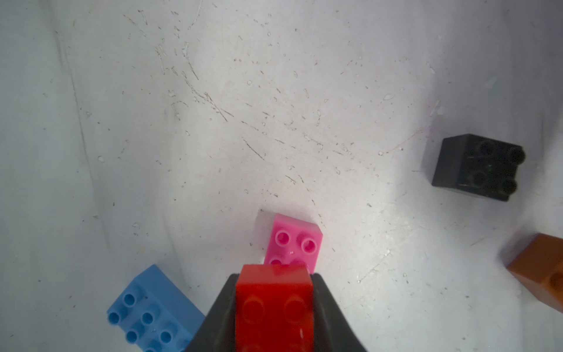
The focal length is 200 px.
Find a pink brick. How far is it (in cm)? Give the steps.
Location: (294, 243)
Endpoints: (270, 238), (319, 250)
Size in pixels = √((319 - 270)² + (250 - 238)²) = 50 px
Real size ≈ 3.1 cm
Distance from the camera = focal length × real size / size in pixels = 200 × 3.1 / 50 = 12.4 cm
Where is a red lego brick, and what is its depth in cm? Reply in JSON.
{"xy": [274, 307], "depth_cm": 7.6}
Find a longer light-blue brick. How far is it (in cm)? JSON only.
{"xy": [152, 311], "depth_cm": 12.6}
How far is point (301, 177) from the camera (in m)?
0.141
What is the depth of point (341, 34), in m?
0.137
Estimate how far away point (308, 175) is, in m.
0.140
